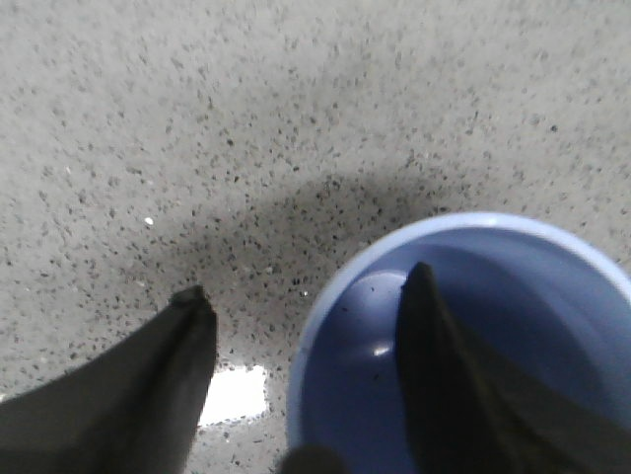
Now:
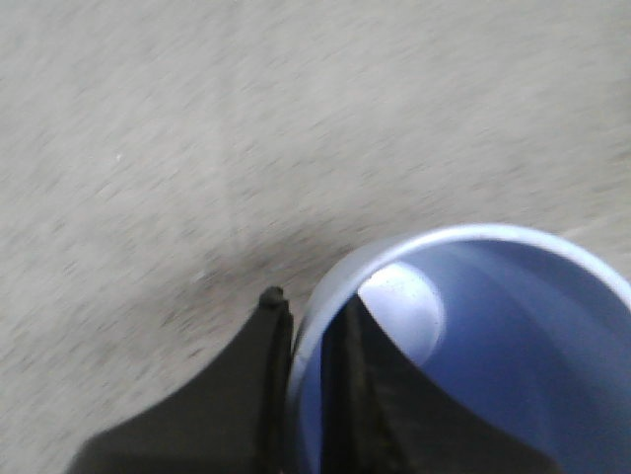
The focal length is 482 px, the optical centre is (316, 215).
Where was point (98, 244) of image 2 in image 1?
[322, 53]
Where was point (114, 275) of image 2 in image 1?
[339, 96]
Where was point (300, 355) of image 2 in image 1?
on the gripper
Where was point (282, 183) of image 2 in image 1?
[570, 18]
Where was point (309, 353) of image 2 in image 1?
moved
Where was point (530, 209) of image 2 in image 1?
out of view
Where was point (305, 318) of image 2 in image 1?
moved
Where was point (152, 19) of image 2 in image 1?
out of view
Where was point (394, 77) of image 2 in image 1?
out of view
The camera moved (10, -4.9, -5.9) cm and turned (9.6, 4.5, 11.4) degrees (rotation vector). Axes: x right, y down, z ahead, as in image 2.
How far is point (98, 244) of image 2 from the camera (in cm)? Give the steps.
Same point in image 1: (322, 53)
Lens distortion: small
With the camera's turn undone = (322, 53) rotated by (-9.6, -4.5, -11.4) degrees = (262, 143)
Parallax in x = 262 - 98 = 164 px
Pixels from centre = 262 - 316 = -54 px
Depth = (focal length * move right - pixels from centre * move ahead) / parallax = (482 * 10 - (-54) * (-5.9)) / 164 = (4820 - 318.6) / 164 = 4501.4 / 164 = 27.4 cm
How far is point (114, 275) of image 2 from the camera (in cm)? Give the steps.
Same point in image 1: (339, 96)
Lens distortion: small
With the camera's turn undone = (339, 96) rotated by (-9.6, -4.5, -11.4) degrees = (286, 180)
Parallax in x = 286 - 114 = 172 px
Pixels from centre = 286 - 316 = -30 px
Depth = (focal length * move right - pixels from centre * move ahead) / parallax = (482 * 10 - (-30) * (-5.9)) / 172 = (4820 - 177) / 172 = 4643 / 172 = 27.0 cm
